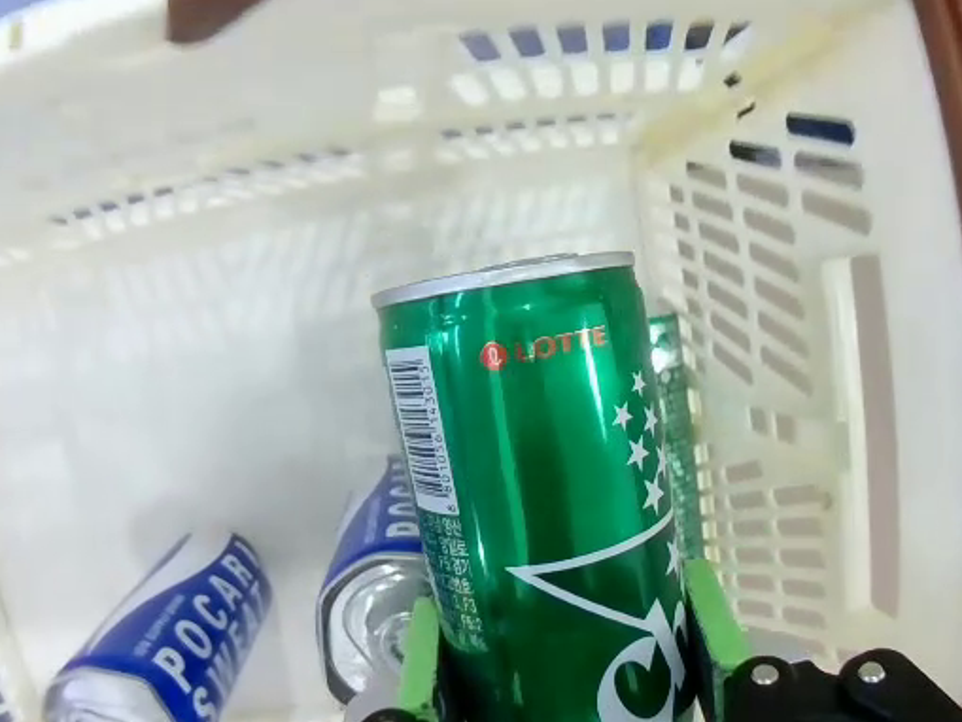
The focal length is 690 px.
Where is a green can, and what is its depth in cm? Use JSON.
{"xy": [547, 532], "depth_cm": 10.8}
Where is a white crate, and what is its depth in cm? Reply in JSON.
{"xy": [887, 416], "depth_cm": 16.3}
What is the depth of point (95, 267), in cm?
25.5
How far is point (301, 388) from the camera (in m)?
0.281
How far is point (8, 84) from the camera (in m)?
0.090
